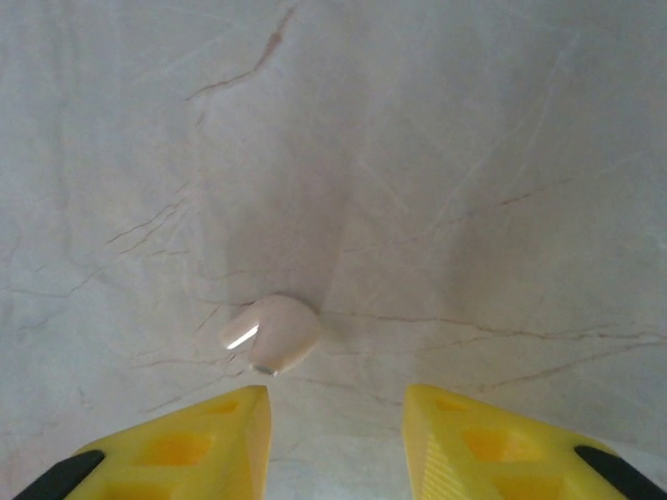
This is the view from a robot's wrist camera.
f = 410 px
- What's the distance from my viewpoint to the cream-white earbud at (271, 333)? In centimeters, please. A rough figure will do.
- 10 centimeters
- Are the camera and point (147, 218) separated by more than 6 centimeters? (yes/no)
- yes
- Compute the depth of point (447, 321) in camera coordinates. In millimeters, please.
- 85 millimeters
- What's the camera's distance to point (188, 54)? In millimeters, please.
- 81 millimeters
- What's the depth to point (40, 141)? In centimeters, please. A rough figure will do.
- 11 centimeters
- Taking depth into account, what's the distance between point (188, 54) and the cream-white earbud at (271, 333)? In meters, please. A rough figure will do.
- 0.06 meters
